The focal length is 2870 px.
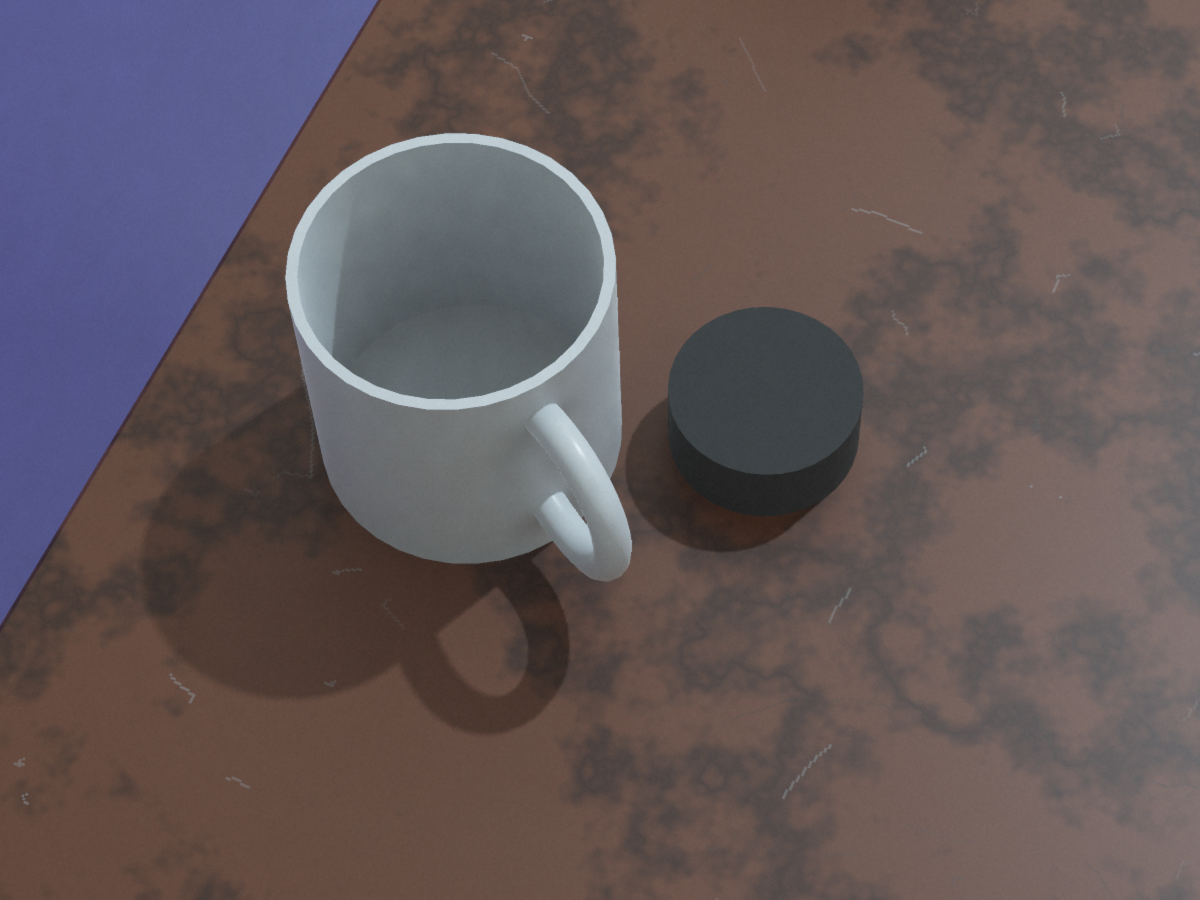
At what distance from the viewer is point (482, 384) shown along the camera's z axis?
0.81 metres

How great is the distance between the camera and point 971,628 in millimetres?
773

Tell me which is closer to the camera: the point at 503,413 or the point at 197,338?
the point at 503,413

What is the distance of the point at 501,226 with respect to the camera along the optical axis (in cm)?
78.7

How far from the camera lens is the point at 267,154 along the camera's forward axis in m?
1.46

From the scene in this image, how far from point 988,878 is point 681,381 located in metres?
0.16

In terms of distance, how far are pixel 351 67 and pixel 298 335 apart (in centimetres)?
16.5

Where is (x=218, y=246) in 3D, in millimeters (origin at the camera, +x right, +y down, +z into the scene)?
(-191, -102, 1439)

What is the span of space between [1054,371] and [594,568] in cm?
15.7

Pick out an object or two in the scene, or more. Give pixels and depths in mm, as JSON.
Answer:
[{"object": "cylinder", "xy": [764, 411], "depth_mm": 781}]

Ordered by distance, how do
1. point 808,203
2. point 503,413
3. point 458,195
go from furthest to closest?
point 808,203 → point 458,195 → point 503,413

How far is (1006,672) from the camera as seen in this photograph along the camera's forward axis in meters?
0.77

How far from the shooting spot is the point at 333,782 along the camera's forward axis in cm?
75.6

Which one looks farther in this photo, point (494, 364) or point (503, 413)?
point (494, 364)

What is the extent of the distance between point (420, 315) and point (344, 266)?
50mm

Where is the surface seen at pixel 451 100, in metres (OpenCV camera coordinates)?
(-0.045, -0.105, 0.866)

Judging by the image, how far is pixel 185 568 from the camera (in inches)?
31.05

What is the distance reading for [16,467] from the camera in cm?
130.3
